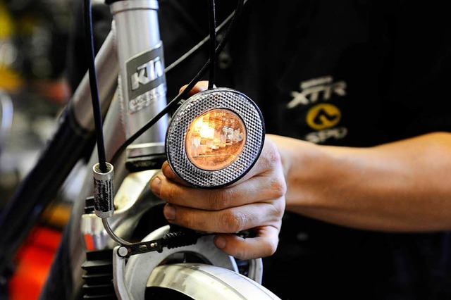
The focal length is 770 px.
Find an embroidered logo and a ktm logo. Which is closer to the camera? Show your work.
Embroidered logo: at (316, 91), depth ≈ 90.7 cm
Ktm logo: at (147, 72), depth ≈ 63.6 cm
Depths: 63.6 < 90.7
Closer: ktm logo
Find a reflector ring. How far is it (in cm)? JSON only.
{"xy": [199, 110], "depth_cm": 56.5}
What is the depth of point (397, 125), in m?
0.910
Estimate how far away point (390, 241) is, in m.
0.958
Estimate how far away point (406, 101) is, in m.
0.868
